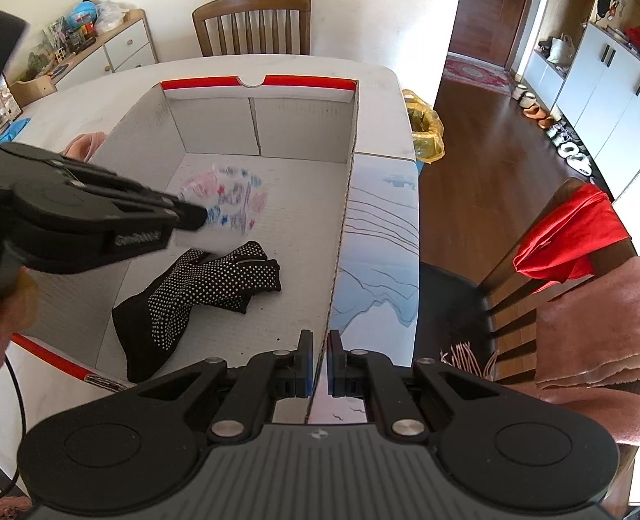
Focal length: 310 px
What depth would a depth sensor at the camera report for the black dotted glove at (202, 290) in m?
0.242 m, roughly.
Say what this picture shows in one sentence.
It shows a gripper's view of an open box on a table in a home, with a few soft items inside the box.
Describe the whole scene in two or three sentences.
A black gripper is held over a table where an open box contains a dark polka-dotted fabric item and a clear plastic piece with a colourful print. Wooden chairs stand around the table, one of them with red and pink cloths draped over it. In the background there are white cabinets, a row of shoes and a dark wooden floor.
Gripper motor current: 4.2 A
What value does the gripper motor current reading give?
The gripper motor current is 4.2 A.
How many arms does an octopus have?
An octopus has eight arms.
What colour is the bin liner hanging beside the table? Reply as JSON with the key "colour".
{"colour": "yellow"}
